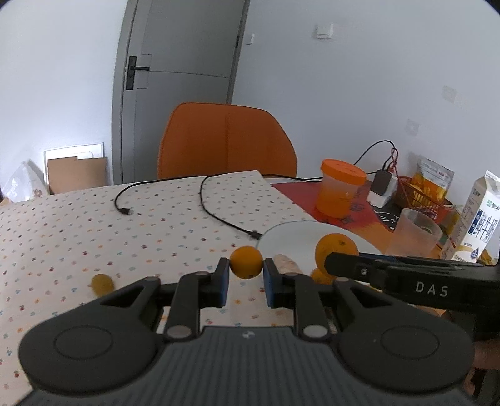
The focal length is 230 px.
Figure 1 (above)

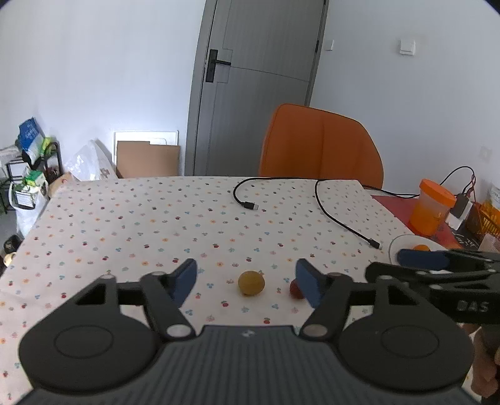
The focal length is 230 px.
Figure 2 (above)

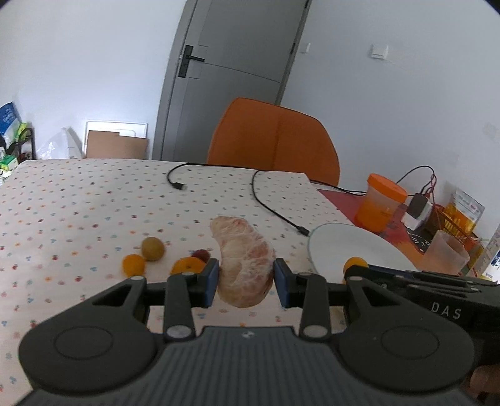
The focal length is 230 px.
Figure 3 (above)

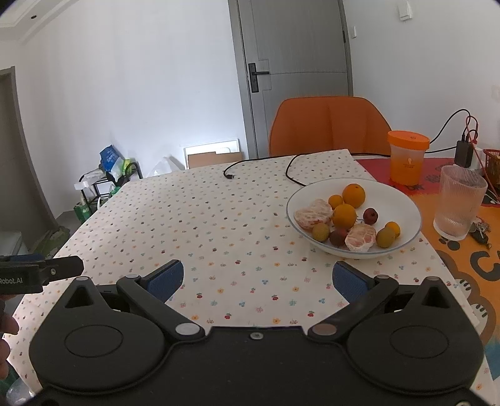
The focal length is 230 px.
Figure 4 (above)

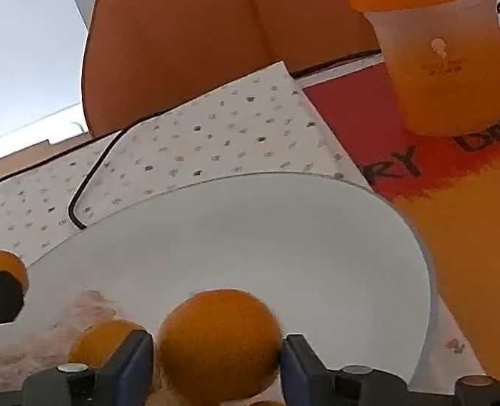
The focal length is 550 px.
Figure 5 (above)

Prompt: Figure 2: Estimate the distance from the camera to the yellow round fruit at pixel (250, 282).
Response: Its depth is about 225 mm.

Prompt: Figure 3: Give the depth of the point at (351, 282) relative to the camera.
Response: The camera is 91 mm from the point at (351, 282).

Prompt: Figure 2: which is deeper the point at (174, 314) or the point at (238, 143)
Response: The point at (238, 143) is the more distant one.

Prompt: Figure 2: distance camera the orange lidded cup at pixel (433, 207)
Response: Looks like 379 mm.

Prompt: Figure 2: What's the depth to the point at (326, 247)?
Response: Maybe 320 mm.

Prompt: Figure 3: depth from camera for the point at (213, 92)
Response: Depth: 1430 mm.

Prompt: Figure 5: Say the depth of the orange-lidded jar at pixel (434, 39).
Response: Approximately 290 mm.

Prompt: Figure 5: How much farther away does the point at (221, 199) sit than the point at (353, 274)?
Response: Just about 61 mm.

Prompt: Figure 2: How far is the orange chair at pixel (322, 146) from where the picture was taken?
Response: 717 mm or so.

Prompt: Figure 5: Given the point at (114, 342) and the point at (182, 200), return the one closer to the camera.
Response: The point at (114, 342) is nearer.

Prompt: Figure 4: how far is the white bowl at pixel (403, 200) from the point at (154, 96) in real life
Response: Somewhere around 1844 mm.

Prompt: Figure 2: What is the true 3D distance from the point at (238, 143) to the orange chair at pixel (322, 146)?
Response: It comes to 982 mm.

